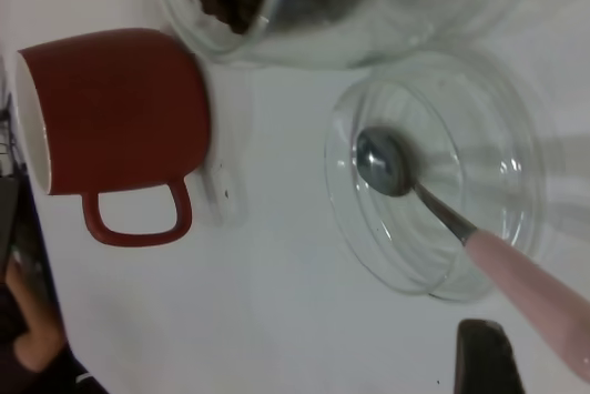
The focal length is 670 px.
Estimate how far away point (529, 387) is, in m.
0.22
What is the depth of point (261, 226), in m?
0.36
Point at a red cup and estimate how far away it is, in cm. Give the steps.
Position in the image: (114, 115)
Opposite edges: (99, 32), (137, 245)
Span in pixels = sqrt((137 - 99)^2 + (245 - 32)^2) = 216 px
Actual span: about 11.9 cm
Depth = focal length * actual span / span in pixels = 670 * 11.9 / 216 = 36.9 cm
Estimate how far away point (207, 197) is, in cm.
41.4
